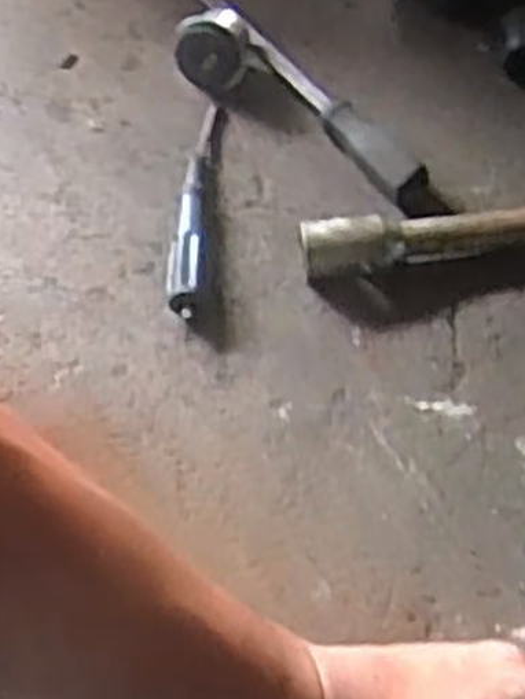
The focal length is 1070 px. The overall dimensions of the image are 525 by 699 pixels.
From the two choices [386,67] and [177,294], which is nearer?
[177,294]

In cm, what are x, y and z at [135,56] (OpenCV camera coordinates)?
(-10.1, -23.4, 87.2)

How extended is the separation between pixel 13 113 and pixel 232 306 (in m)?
0.254

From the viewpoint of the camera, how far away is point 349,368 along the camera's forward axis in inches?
27.25

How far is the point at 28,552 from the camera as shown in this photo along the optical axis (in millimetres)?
306

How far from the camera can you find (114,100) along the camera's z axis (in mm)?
841

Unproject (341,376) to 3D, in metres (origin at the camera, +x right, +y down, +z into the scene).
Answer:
(0.051, 0.018, 0.688)

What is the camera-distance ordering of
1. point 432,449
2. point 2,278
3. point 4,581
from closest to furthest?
point 4,581 < point 432,449 < point 2,278

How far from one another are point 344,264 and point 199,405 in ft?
0.453

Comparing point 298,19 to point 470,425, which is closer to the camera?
point 470,425

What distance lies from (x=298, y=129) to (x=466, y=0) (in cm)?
18.9

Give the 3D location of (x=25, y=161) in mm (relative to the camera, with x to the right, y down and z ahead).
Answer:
(-175, -138, 803)

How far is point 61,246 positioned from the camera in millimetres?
762

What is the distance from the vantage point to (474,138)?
0.801 meters

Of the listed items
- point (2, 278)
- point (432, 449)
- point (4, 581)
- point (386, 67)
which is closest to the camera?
point (4, 581)

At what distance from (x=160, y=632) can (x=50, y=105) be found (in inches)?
23.34

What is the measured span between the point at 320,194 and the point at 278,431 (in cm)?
20.2

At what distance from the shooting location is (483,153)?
79.5 cm

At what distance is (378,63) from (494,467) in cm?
38.5

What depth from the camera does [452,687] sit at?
1.225 ft

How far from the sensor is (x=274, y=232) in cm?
76.3

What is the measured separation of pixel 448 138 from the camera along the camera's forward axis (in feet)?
2.621

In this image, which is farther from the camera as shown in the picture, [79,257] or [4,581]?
[79,257]
